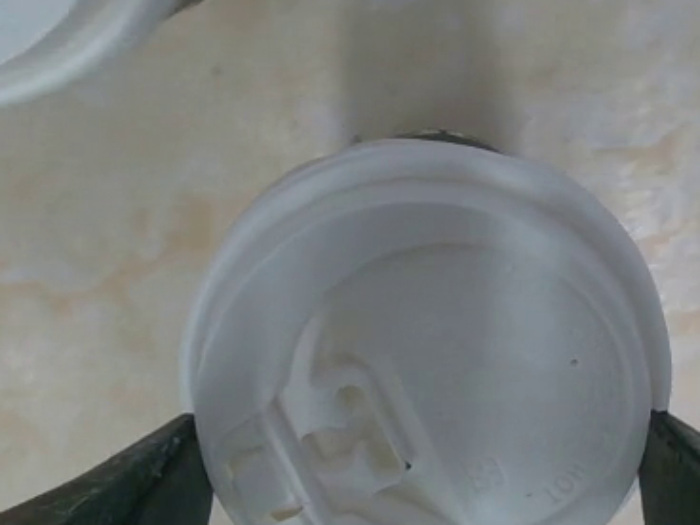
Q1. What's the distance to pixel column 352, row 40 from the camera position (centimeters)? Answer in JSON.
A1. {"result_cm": 24}

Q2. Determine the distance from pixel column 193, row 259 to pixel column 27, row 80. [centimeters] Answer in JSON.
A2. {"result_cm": 13}

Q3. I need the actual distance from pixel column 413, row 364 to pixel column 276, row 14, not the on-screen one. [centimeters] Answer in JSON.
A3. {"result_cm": 14}

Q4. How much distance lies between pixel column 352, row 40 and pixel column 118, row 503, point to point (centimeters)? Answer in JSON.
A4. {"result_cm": 16}

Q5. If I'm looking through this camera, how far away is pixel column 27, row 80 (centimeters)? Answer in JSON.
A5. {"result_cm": 13}

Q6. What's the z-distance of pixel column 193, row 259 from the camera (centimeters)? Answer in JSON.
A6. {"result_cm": 26}

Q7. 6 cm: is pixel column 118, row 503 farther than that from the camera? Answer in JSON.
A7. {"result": true}

